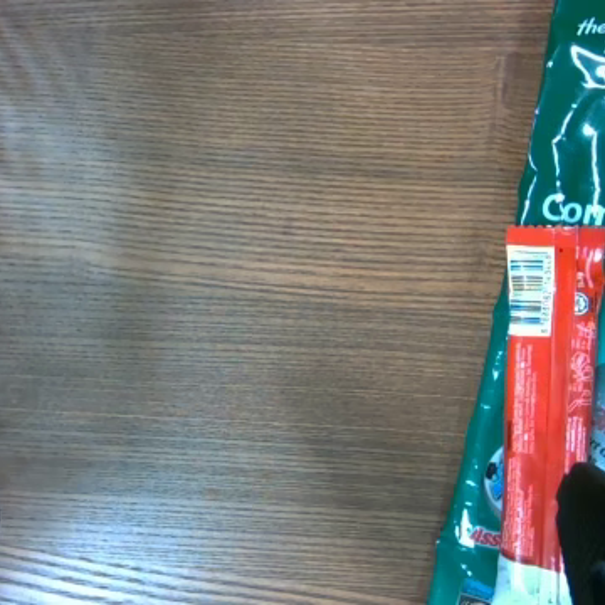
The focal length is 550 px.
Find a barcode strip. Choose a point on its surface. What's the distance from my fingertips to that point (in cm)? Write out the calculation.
Where the fingertips would meet: at (274, 497), depth ≈ 9.5 cm
Barcode strip: at (531, 259), depth ≈ 19.3 cm
Forward = object depth - fingertip depth = 19.3 - 9.5 = 9.8 cm
Right of the fingertips ≈ 9.1 cm
Down from the fingertips ≈ -4.9 cm
Total distance = √(forward² + right² + down²) = √(9.8² + 9.1² + (-4.9)²) = 14.2 cm
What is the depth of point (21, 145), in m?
0.227
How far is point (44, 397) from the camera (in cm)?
23.2
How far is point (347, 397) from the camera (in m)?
0.220
